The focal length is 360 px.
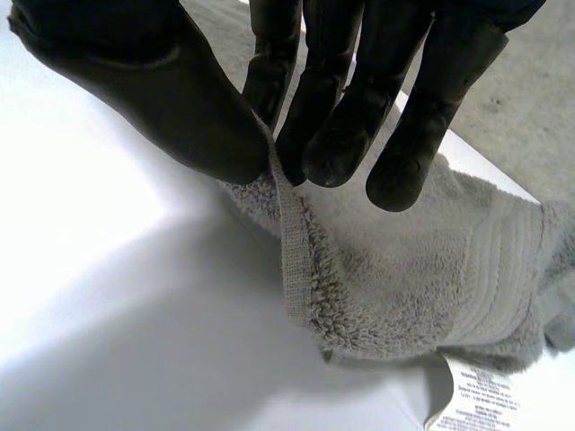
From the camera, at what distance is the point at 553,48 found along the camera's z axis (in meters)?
0.508

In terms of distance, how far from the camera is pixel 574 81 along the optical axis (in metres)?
0.503

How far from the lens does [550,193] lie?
0.554 m

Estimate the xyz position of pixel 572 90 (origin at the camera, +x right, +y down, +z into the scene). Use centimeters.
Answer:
(41.7, -17.7, 50.7)

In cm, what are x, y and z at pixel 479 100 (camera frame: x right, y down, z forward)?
(32.3, -18.6, 58.1)

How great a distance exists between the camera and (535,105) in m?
0.538

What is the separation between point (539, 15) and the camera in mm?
509

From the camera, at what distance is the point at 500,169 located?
58.5cm

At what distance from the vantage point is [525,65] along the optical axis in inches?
20.97

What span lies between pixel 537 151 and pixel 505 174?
2.19 inches

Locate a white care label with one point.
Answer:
(476, 404)

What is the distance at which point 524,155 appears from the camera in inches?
22.14
